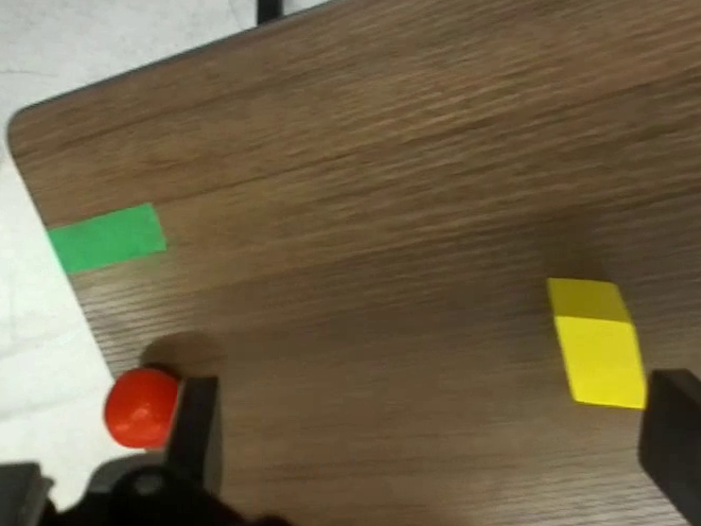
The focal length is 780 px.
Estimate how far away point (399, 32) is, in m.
0.309
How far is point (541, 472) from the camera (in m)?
0.373
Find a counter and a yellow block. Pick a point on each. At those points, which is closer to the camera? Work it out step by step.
Counter: at (360, 170), depth ≈ 33.5 cm
Yellow block: at (595, 345), depth ≈ 30.3 cm
Depths: 30.3 < 33.5
Closer to the camera: yellow block
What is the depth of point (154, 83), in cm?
33.9
